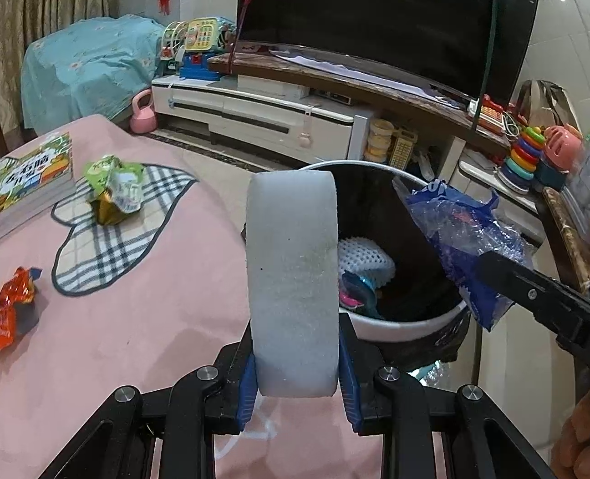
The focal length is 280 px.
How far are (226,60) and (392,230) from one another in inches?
42.98

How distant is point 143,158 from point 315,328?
0.34m

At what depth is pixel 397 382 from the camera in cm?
7.0

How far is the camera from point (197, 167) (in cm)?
118.9

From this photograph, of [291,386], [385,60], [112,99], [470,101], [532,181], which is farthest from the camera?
[112,99]

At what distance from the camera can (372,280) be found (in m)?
0.33

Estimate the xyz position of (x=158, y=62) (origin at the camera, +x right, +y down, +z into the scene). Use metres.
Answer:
(-0.775, -1.019, 1.226)

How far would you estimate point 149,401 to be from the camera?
63 mm

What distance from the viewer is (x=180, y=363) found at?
16.0 cm

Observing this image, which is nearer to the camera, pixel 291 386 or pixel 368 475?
pixel 291 386

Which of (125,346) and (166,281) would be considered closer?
(125,346)

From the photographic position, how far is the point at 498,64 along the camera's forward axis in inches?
24.79

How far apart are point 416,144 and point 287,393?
3.985 ft

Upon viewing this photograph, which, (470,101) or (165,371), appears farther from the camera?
(470,101)

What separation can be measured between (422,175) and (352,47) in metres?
0.59

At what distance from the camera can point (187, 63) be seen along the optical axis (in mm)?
1184

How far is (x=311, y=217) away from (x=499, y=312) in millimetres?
128

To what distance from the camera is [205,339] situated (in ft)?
0.57

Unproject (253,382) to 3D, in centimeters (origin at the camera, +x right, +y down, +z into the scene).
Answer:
(-1.4, 4.7, 8.3)

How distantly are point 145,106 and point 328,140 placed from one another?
1123mm

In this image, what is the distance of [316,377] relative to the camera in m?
0.09

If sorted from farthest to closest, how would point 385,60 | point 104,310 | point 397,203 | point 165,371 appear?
1. point 385,60
2. point 397,203
3. point 104,310
4. point 165,371

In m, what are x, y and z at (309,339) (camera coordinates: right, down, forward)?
(0.005, 0.031, 0.084)
